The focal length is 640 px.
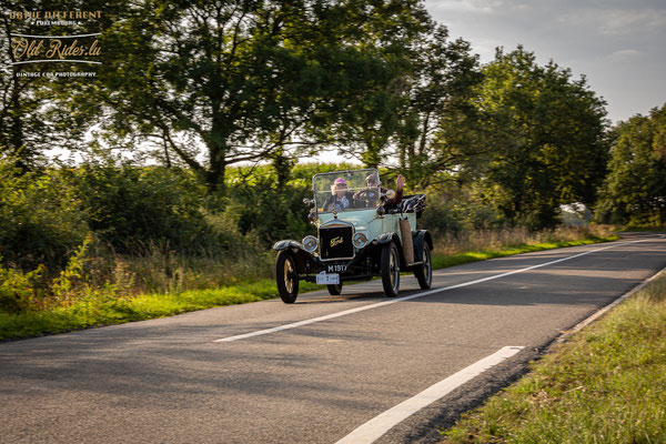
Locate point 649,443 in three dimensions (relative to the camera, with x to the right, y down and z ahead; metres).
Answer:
(1.70, 1.19, 3.42)

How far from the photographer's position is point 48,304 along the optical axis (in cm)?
1008

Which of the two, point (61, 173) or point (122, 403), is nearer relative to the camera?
point (122, 403)

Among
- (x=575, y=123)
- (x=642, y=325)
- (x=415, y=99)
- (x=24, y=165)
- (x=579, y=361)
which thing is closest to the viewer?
(x=579, y=361)

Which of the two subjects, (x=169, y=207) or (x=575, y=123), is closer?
(x=169, y=207)

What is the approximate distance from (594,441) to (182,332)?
17.6ft

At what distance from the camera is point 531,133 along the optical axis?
52.3m

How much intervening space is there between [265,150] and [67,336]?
17708mm

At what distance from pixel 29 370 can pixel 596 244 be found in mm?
36037

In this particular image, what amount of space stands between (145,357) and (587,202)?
61015 mm

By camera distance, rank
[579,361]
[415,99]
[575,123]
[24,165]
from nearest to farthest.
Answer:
[579,361] < [24,165] < [415,99] < [575,123]

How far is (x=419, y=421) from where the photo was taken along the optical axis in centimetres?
414

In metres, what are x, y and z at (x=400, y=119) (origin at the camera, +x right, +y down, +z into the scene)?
(2.84, -4.34, 27.00)

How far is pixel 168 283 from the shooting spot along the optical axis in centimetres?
1333

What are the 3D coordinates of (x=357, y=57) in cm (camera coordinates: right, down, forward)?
(95, -628, 2431)

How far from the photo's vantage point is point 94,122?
22.5 m

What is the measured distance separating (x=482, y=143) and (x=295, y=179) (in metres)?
15.1

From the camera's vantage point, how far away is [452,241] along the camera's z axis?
27.4 meters

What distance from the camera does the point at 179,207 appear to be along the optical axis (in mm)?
17844

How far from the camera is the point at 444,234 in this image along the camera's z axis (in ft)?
98.9

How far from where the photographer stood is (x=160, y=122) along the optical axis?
2288 cm

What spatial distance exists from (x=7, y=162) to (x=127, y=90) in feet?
29.9

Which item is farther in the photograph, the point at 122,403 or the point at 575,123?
the point at 575,123
